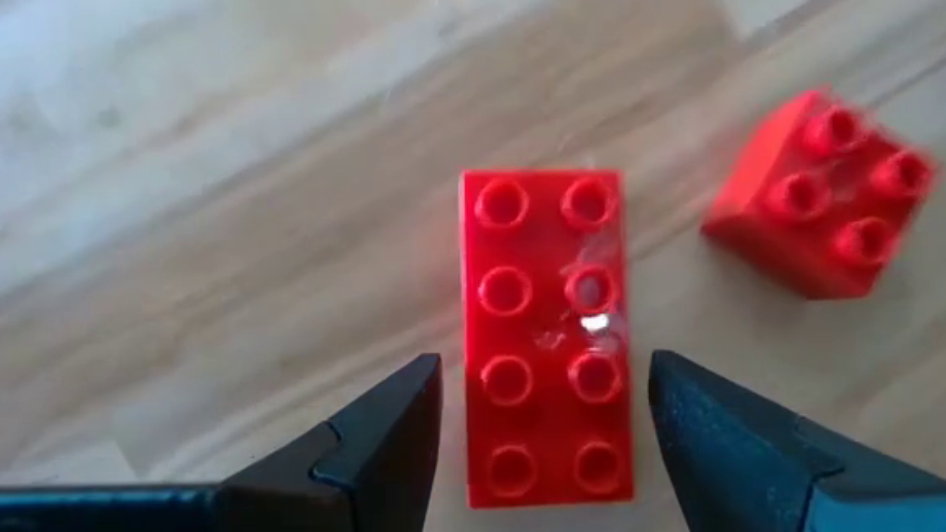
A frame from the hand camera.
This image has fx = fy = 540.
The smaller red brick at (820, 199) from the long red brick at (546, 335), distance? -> 6.2 cm
